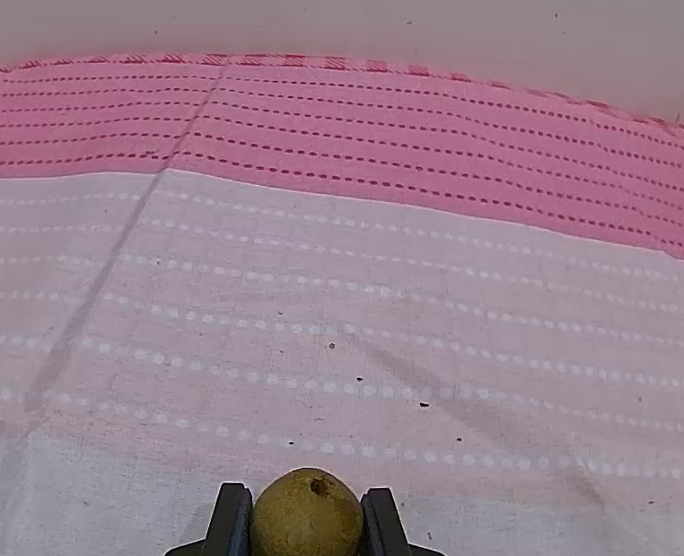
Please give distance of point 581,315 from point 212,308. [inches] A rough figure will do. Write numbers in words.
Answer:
Five inches
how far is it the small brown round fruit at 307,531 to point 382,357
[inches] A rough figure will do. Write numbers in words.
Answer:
Three inches
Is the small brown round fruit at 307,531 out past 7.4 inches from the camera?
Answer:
No
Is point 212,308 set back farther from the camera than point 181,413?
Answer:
Yes
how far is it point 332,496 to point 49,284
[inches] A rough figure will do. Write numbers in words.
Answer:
Five inches
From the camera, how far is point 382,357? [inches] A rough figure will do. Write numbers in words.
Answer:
Six inches
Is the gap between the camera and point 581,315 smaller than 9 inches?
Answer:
Yes
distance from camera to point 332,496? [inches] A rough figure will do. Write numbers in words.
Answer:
Four inches
